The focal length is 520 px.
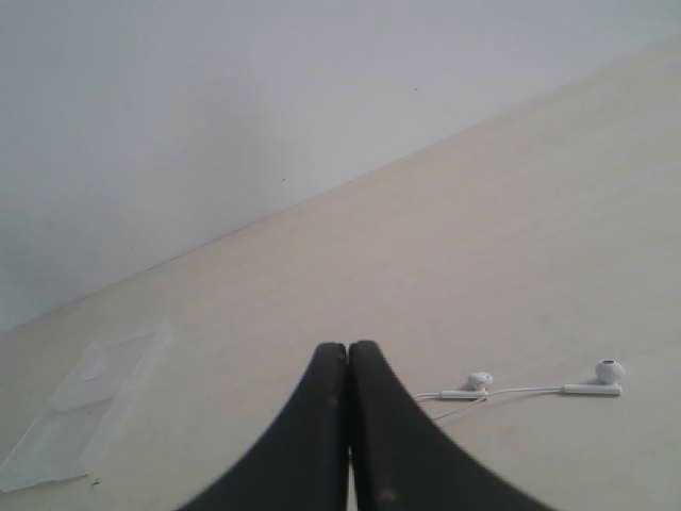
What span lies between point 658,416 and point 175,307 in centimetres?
50.6

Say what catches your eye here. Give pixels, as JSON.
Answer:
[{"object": "white earphone cable", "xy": [544, 390]}, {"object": "clear case", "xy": [92, 410]}]

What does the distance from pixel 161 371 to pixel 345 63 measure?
0.401m

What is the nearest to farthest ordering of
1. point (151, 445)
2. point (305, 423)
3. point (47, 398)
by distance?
point (305, 423)
point (151, 445)
point (47, 398)

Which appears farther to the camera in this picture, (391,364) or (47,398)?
(47,398)

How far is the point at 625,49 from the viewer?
649 millimetres

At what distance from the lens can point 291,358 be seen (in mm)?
459

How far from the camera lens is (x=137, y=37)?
23.78 inches

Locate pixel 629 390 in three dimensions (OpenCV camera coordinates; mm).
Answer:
(167, 89, 303)

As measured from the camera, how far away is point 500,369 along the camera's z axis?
1.157ft

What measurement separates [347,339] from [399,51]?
360 millimetres

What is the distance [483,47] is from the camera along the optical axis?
63.0cm

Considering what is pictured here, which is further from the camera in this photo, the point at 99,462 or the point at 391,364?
the point at 99,462

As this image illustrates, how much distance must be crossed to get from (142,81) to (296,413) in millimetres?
627

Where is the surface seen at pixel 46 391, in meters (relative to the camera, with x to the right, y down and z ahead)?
(-0.328, 0.176, 0.595)

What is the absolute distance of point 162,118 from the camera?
2.153 ft

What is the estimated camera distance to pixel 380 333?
434 mm

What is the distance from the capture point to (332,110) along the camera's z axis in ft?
2.162
